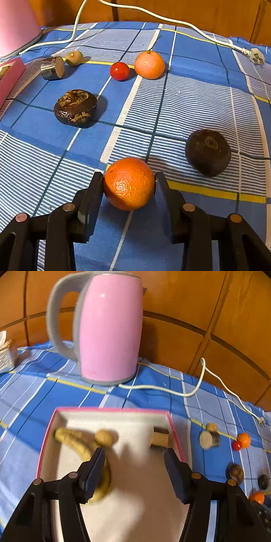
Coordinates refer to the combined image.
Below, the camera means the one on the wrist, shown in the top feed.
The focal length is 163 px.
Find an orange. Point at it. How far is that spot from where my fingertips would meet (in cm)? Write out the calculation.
Where the fingertips would meet: pixel (129, 177), depth ≈ 12.9 cm
Orange: pixel (129, 183), depth ≈ 10.0 cm
Ahead = object depth − fingertip depth = 10.0 − 12.9 = -2.9 cm
Right of the fingertips ≈ 0.0 cm
Down from the fingertips ≈ -0.5 cm
Distance = √(ahead² + right² + down²) = √((-2.9)² + 0.0² + (-0.5)²) = 2.9 cm
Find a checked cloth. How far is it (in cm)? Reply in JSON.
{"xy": [211, 97], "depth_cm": 18.4}
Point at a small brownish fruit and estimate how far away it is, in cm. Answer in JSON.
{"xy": [74, 57], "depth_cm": 22.4}
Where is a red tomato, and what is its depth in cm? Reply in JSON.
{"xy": [119, 71], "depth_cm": 19.7}
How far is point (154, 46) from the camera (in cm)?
25.4
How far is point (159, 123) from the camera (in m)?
0.17
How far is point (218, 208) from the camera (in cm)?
11.1
